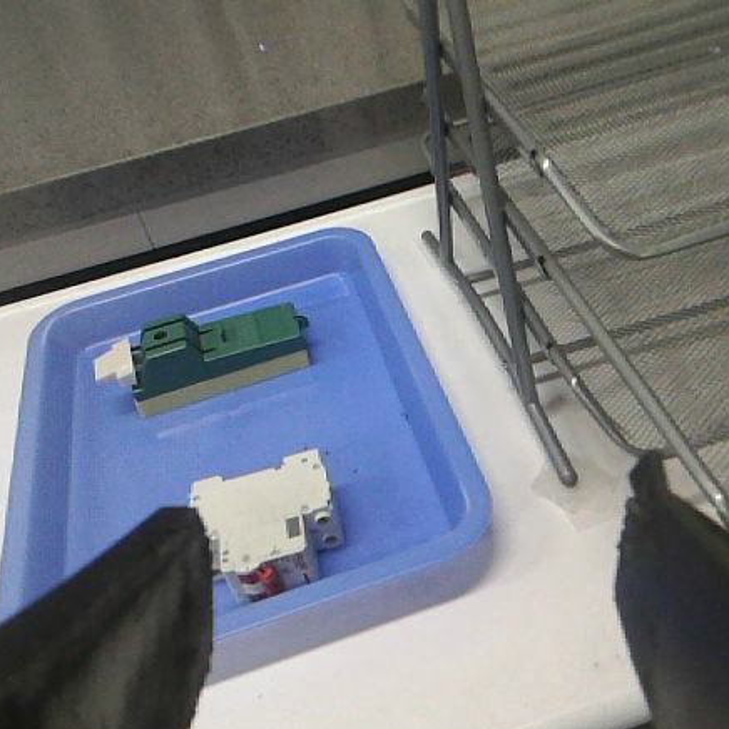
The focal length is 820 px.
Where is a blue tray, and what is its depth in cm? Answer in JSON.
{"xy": [99, 467], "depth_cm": 52.4}
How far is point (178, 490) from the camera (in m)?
0.500
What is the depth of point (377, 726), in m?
0.378
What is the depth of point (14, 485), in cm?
48.8
